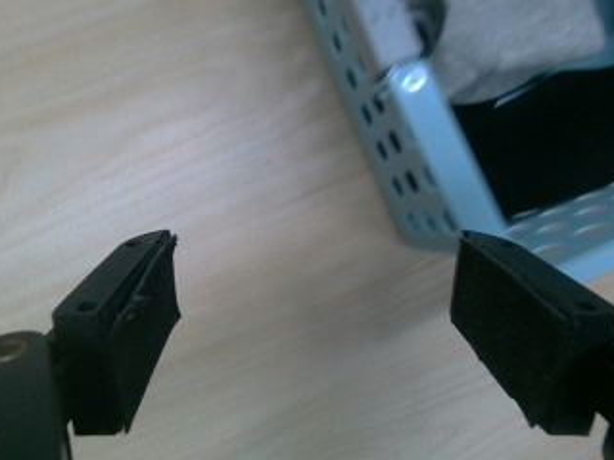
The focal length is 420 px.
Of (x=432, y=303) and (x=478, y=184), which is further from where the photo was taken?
(x=432, y=303)

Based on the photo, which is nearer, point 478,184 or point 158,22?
point 478,184

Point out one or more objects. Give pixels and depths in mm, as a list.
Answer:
- black cloth (561, 135): 185 mm
- grey sock (509, 39): 166 mm

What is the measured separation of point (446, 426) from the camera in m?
0.190

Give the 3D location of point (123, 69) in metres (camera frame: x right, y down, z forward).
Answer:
(-0.077, -0.067, 0.168)

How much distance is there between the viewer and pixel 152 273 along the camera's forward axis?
0.084m

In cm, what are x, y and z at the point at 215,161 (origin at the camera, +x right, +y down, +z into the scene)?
(-3.9, -2.9, 17.4)

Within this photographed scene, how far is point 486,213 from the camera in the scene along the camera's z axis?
104mm

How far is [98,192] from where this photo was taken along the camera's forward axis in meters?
0.166

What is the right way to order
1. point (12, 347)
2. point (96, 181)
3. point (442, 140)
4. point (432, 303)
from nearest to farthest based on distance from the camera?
point (12, 347) < point (442, 140) < point (96, 181) < point (432, 303)

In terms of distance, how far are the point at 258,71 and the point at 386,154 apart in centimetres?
6.6

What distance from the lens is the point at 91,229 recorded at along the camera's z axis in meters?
0.165

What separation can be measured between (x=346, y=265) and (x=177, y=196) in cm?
7.8

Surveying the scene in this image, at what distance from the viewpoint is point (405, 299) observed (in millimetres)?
188

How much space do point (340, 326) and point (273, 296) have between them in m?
0.032

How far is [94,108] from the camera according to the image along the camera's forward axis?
0.166 m

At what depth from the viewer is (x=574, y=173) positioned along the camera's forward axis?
0.170m

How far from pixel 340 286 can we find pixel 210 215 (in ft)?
0.210
